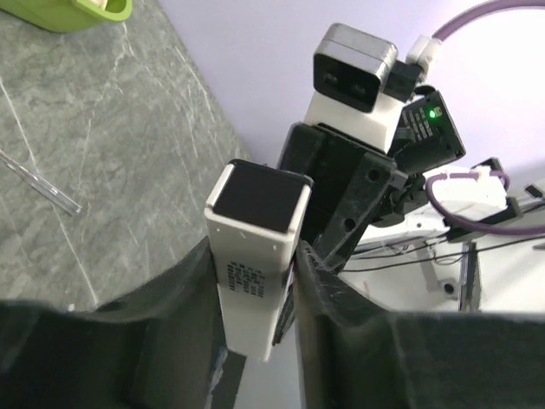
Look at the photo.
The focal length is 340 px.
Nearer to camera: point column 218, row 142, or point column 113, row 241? point column 113, row 241
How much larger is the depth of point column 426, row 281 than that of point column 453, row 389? 0.826 m
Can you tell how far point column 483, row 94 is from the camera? 0.654 m
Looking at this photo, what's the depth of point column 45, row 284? 0.290 m
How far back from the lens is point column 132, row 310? 0.072 m
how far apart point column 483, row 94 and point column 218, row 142 0.521 m
